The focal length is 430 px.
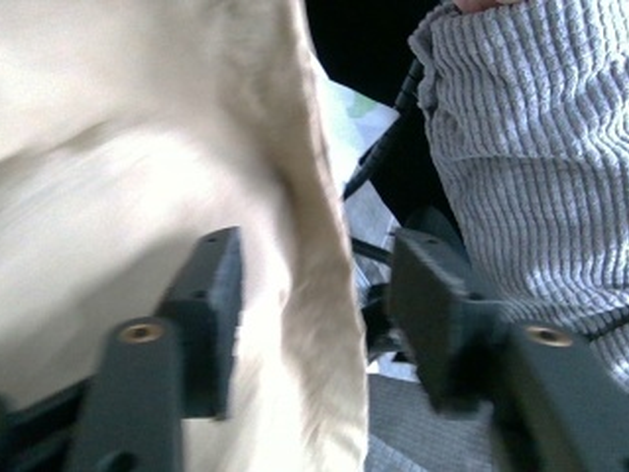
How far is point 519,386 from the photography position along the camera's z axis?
2.67 inches

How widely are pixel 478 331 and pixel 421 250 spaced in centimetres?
2.4

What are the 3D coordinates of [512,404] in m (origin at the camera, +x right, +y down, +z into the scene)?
(0.031, 0.027, 0.070)

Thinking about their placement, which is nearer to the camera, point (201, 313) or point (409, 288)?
point (201, 313)

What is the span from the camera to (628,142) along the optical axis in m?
0.247

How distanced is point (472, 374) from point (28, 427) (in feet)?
0.237

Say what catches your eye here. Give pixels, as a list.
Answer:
- sleeve [572,177]
- cloth [325,295]

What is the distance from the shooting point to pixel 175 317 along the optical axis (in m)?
0.070

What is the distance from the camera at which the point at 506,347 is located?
7.5 centimetres

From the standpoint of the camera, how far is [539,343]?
0.238 ft

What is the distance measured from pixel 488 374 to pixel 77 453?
67 millimetres

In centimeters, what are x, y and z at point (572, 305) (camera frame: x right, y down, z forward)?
(16.8, 4.6, 29.2)

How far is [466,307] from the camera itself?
78 millimetres

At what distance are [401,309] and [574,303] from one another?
24.1cm

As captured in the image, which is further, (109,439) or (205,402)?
(205,402)

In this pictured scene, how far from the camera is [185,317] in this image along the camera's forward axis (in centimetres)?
7.0

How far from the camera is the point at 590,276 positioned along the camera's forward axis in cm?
28.7

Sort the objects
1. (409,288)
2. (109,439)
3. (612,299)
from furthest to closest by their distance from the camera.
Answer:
(612,299), (409,288), (109,439)
